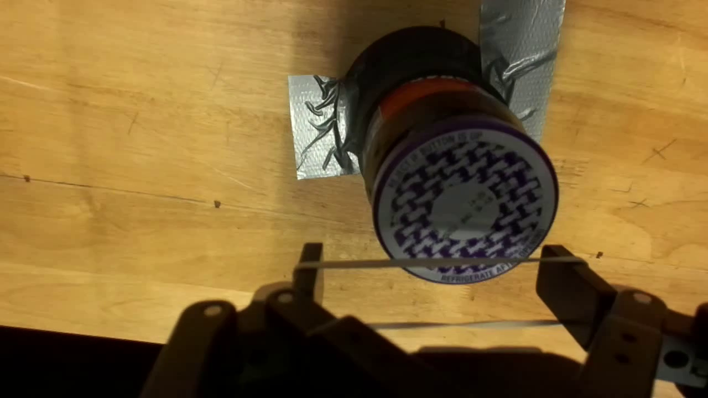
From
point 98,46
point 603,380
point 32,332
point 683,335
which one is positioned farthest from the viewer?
point 32,332

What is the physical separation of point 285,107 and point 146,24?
0.093m

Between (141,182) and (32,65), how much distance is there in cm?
9.3

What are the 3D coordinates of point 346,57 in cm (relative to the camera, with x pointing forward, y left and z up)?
(24.9, 0.6, 8.8)

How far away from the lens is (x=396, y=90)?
18.6cm

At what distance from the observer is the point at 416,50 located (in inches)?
8.84

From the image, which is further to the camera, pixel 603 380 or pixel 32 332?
pixel 32 332

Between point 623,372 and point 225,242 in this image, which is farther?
point 225,242

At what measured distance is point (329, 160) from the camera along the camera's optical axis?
0.912ft

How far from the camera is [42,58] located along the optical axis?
0.251 metres

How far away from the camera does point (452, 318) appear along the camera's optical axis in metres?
0.347

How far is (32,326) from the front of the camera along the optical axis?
350 mm

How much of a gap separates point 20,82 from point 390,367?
11.92 inches

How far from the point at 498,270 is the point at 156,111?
0.232 meters

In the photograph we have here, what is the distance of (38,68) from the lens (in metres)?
0.254

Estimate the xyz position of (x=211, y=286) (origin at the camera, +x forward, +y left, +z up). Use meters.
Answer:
(0.330, 0.118, -0.070)

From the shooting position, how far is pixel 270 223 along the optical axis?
11.93 inches
